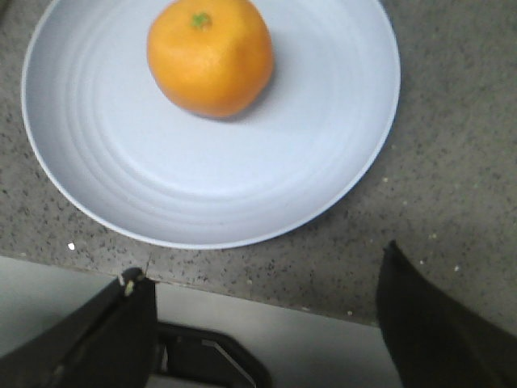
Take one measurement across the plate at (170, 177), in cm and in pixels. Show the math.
Physical size ≈ 21.0 cm
Opposite edges: (25, 124), (390, 124)
Size in the image = 390 - 25 = 365 px
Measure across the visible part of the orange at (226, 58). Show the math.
Physical size ≈ 7.0 cm
Opposite edges: (148, 58), (273, 58)
Size in the image = 273 - 148 = 125 px
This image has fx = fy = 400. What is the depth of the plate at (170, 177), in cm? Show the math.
Depth = focal length × physical size / size in the image = 400 × 21.0 / 365 = 23.0 cm
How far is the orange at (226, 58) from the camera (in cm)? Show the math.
Depth = focal length × physical size / size in the image = 400 × 7.0 / 125 = 22.4 cm
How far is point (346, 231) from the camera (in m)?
0.241
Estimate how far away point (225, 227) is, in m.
0.229
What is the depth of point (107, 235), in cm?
24.6
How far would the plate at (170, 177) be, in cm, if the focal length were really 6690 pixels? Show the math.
Depth = focal length × physical size / size in the image = 6690 × 21.0 / 365 = 384.9 cm
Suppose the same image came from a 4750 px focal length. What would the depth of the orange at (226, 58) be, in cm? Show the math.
Depth = focal length × physical size / size in the image = 4750 × 7.0 / 125 = 266.0 cm
